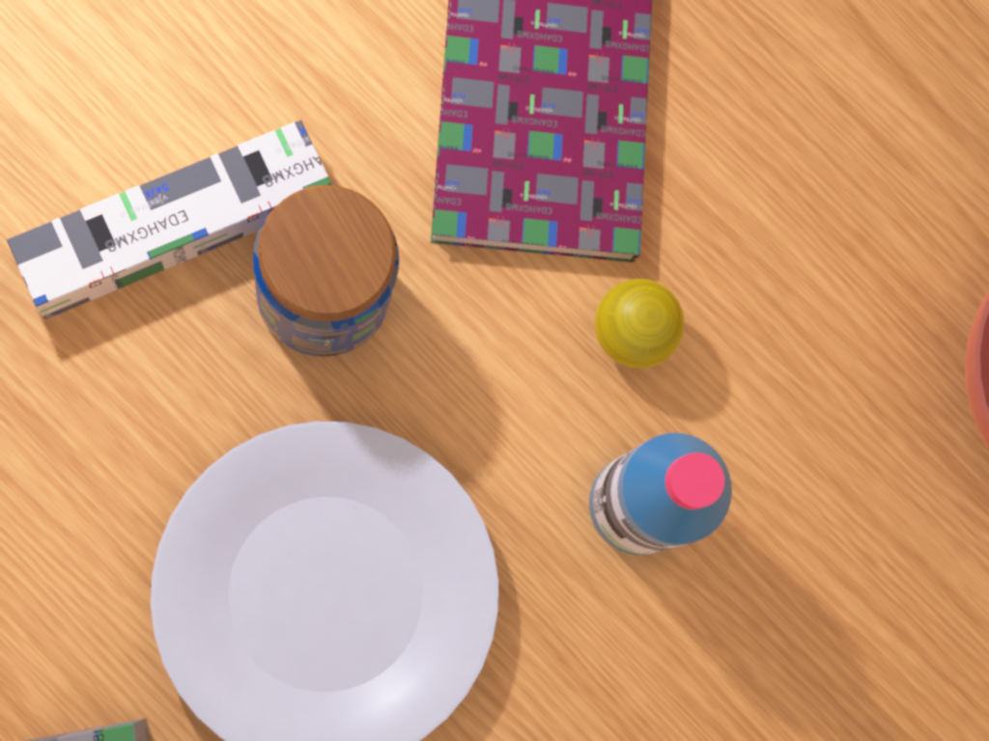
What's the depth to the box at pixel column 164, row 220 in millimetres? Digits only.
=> 933
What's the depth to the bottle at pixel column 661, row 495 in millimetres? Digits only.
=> 854
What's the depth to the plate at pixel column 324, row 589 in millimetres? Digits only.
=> 939
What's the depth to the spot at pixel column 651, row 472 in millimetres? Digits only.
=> 861
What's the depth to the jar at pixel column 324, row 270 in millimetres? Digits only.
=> 867
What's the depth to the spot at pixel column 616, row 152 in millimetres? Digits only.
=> 997
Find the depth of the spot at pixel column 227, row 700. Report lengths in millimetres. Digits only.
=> 908
